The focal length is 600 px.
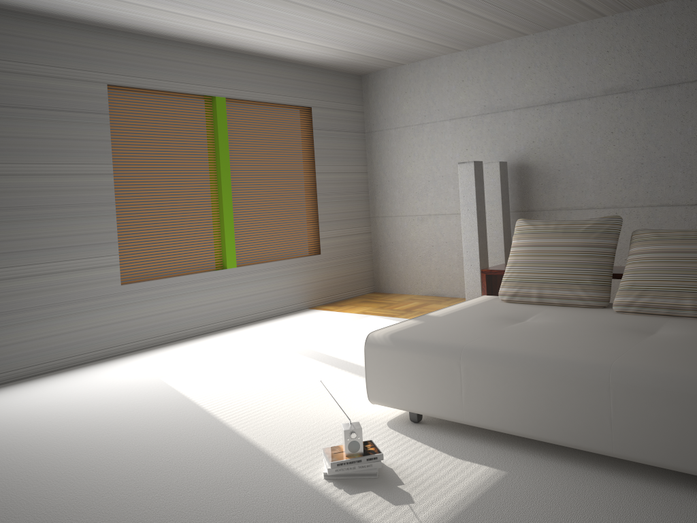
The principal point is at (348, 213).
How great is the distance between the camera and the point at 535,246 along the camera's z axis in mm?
4407

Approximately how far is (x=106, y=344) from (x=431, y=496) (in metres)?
3.98

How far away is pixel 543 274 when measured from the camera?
4257 millimetres

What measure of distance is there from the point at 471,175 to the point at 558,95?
56.1 inches

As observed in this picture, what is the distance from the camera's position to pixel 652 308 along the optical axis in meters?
3.68

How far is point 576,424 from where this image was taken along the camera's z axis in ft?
9.32

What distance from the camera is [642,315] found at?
3.72 meters

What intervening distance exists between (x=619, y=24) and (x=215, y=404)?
5494 mm

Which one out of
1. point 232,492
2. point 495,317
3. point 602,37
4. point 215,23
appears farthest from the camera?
point 602,37

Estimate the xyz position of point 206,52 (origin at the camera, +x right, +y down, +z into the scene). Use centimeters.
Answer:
(-157, -178, 664)

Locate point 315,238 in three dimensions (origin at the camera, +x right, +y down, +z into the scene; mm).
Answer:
(-436, 334, 7942)

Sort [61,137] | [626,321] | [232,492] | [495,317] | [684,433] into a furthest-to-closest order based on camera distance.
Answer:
[61,137]
[495,317]
[626,321]
[232,492]
[684,433]

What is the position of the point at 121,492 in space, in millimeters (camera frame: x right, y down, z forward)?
(-1099, 1349, 2913)

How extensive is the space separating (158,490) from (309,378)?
1828mm

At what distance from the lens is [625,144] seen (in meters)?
6.39

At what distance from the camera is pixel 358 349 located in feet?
17.9

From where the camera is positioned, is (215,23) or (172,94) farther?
(172,94)

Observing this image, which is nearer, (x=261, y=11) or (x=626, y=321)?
(x=626, y=321)

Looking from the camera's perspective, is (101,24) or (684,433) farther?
(101,24)

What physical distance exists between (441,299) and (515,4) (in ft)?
12.1

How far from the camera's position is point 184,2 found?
5.21m

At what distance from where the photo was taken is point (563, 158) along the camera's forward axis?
269 inches

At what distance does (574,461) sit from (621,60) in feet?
15.7
